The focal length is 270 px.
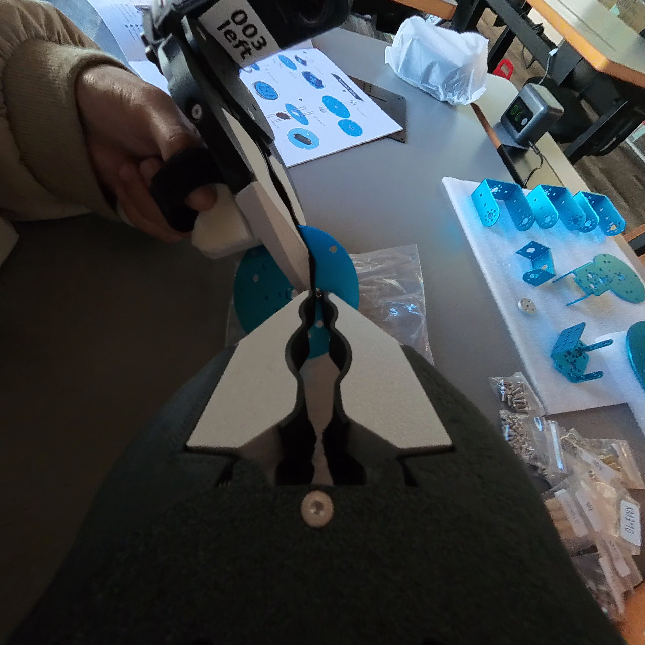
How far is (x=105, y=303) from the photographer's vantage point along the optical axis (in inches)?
7.71

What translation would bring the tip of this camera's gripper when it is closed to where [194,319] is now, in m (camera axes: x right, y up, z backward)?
(-0.097, -0.013, -0.055)

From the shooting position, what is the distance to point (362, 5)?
2.539 ft

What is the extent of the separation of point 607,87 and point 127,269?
92.34 inches

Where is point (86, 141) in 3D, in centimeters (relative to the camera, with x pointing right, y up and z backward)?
(-14.9, 11.4, -17.0)

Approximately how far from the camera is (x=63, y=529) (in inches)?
5.61

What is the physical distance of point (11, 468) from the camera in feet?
0.483

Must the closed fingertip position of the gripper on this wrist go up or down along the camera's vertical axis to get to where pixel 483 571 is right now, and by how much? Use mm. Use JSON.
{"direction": "down", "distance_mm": 54}

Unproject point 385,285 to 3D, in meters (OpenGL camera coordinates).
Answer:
(0.059, 0.035, -0.254)

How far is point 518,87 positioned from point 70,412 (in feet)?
12.537

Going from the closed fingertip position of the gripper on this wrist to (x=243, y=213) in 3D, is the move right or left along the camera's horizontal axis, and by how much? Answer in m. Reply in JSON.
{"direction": "left", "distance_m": 0.042}

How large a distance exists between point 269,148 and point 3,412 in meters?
0.227

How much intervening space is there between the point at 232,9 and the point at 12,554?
0.302m

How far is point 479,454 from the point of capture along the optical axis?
0.062 metres

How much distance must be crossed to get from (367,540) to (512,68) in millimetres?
3193

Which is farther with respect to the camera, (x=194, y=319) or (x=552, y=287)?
(x=552, y=287)

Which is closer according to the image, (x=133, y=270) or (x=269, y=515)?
(x=269, y=515)

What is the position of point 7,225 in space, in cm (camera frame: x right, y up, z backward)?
(-22.2, 6.8, -19.1)

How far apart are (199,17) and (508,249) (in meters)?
0.360

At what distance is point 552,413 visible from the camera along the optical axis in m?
0.248

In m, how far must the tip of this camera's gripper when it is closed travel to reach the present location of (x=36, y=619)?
0.133

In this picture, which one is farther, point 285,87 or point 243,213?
point 285,87

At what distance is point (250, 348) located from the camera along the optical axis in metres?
0.094

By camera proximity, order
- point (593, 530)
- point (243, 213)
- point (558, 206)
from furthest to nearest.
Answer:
point (558, 206) > point (593, 530) > point (243, 213)

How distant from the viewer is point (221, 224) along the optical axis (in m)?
0.151

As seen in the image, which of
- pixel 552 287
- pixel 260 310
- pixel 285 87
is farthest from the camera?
pixel 285 87

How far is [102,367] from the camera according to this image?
0.586 feet
